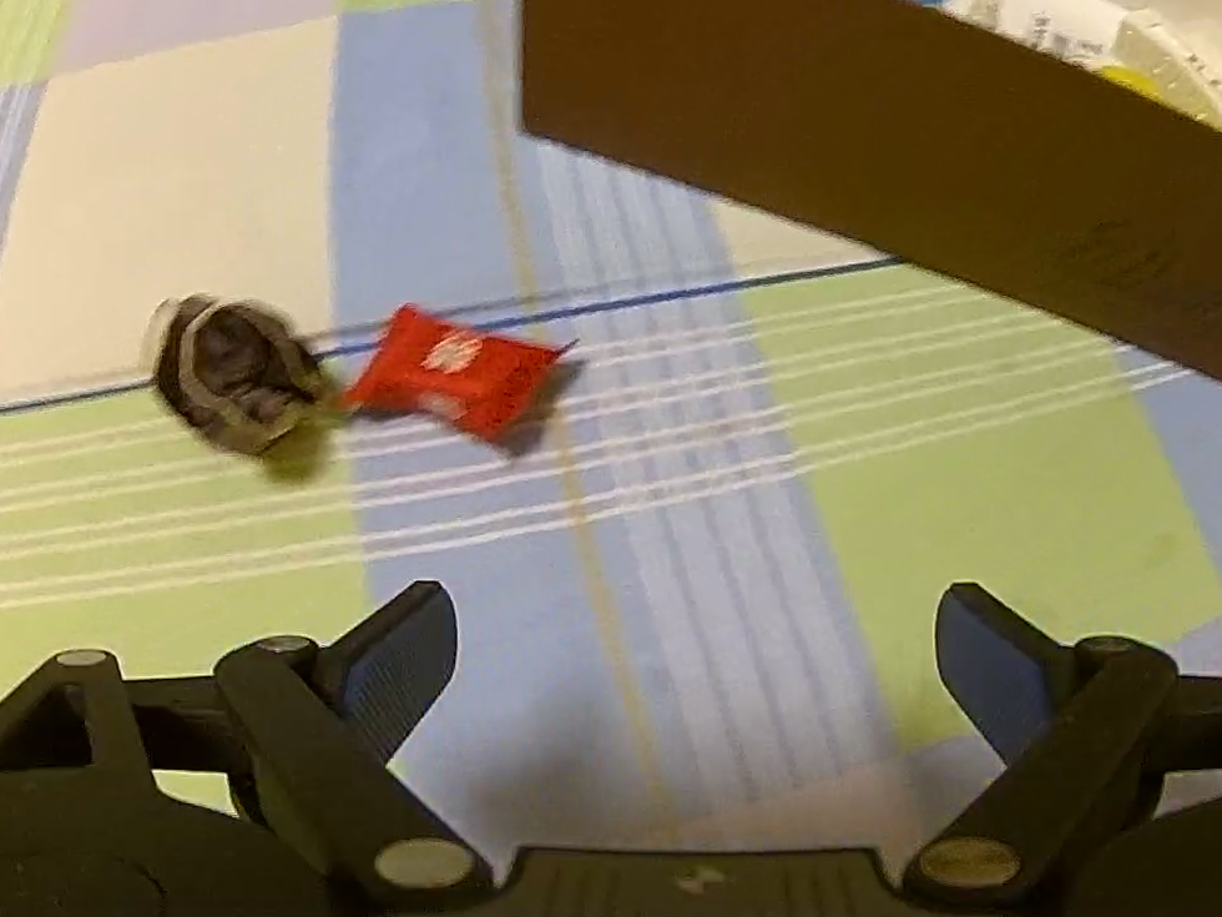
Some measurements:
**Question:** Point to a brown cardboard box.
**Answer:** [924, 169]

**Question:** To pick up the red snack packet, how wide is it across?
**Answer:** 3.2 centimeters

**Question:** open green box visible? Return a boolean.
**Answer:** False

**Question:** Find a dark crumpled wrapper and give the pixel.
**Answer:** [235, 381]

